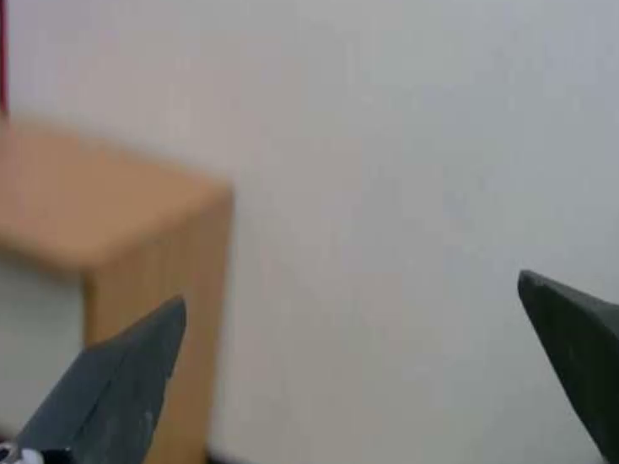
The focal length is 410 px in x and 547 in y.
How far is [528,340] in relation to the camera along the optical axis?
0.64m

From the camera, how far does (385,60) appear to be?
0.61m

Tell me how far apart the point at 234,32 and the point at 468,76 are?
351 mm

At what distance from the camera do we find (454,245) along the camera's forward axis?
63.8 centimetres

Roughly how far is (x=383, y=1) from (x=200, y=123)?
0.32 metres

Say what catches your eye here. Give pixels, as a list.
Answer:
- table [43,192]

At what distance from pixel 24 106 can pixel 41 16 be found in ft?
0.41

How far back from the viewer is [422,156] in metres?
0.62

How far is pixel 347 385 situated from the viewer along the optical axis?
28.51 inches

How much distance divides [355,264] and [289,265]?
0.11 m

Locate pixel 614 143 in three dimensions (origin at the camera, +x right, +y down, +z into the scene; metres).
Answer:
(0.429, -0.093, 0.566)

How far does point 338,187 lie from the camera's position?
656 millimetres

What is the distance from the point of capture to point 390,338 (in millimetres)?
690

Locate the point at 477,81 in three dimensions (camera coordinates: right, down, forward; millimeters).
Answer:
(240, -161, 586)

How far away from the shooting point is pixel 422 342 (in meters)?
0.68
